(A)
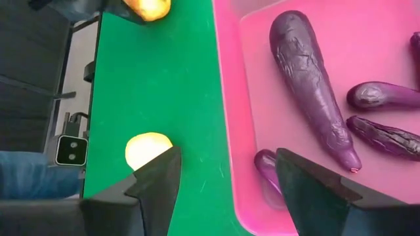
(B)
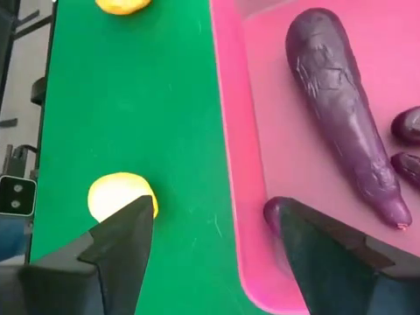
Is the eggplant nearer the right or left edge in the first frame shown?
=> Right.
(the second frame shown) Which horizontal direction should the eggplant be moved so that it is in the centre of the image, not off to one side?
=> Left.
